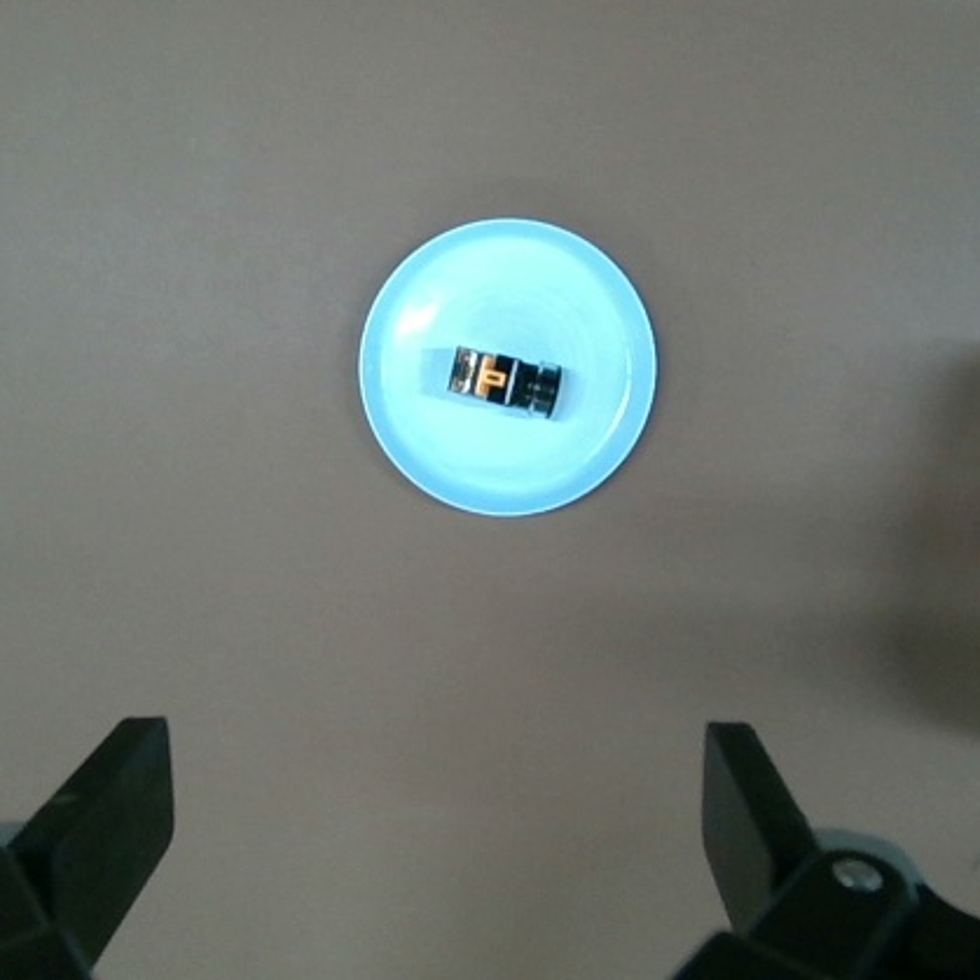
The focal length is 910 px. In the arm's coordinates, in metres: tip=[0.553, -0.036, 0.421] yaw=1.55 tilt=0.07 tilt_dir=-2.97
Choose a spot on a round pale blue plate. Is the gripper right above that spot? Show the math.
Round pale blue plate: pixel (515, 288)
Going straight down, the gripper lands at: (488, 516)
Offset right in the image ≈ 0.020 m
Offset up in the image ≈ 0.143 m
Image right, in the arm's axes = (cos(yaw), sin(yaw)) = (cos(1.55), sin(1.55)) = (0.021, 1.000)
Image up, in the arm's axes = (-sin(yaw), cos(yaw)) = (-1.000, 0.021)
Move = offset right × image right + offset up × image up = 0.020 × (0.021, 1.000) + 0.143 × (-1.000, 0.021) = (-0.143, 0.023) m
Goal = tip + move = (0.553, -0.036) + (-0.143, 0.023) = (0.410, -0.013) m
Distance to move = √((-0.143)² + 0.023²) = 0.145 m
Lined up (within 0.02 m)? 0.145 ≥ 0.02, so no
